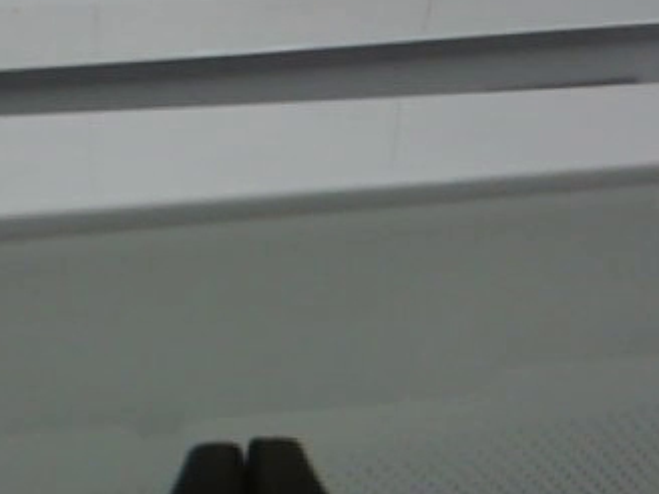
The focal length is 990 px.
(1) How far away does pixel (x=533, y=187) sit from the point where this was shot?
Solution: ~134 mm.
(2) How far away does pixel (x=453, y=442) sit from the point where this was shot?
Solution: ~147 mm.
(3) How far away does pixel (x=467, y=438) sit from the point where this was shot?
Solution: ~148 mm.
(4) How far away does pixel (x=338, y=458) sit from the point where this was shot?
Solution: ~141 mm.
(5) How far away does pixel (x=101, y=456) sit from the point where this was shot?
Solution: ~128 mm.
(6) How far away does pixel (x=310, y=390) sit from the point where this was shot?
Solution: ~135 mm.
